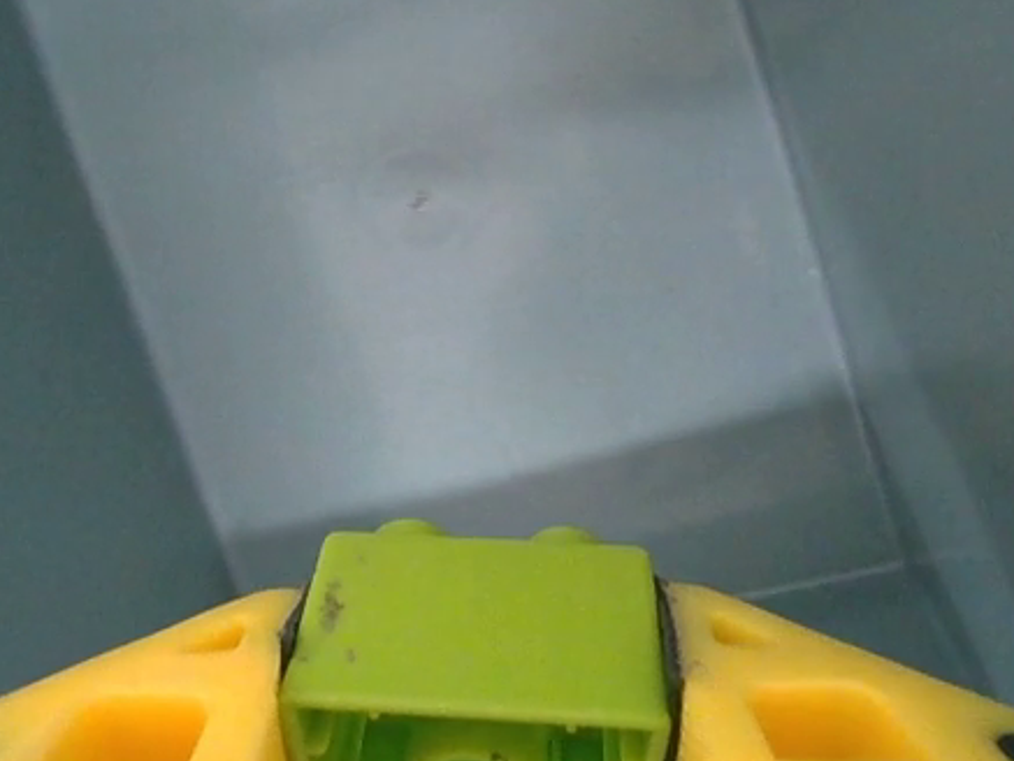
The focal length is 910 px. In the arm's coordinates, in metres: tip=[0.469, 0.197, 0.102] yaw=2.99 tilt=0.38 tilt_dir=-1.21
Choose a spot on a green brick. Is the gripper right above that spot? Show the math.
Green brick: at (476, 678)
Where the gripper would land: (477, 641)
Offset right in the image ≈ 0.004 m
Offset up in the image ≈ 0.008 m, ignoring height (the point only appears below the landing spot because of the viewpoint)
Image right, in the arm's axes = (cos(yaw), sin(yaw)) = (cos(2.99), sin(2.99)) = (-0.989, 0.151)
Image up, in the arm's axes = (-sin(yaw), cos(yaw)) = (-0.151, -0.989)
Move = offset right × image right + offset up × image up = 0.004 × (-0.989, 0.151) + 0.008 × (-0.151, -0.989) = (-0.005, -0.007) m
Goal = tip + move = (0.469, 0.197) + (-0.005, -0.007) = (0.464, 0.190) m
Distance to move = √((-0.005)² + (-0.007)²) = 0.009 m
Lined up (within 0.02 m)? 0.009 < 0.02, so yes
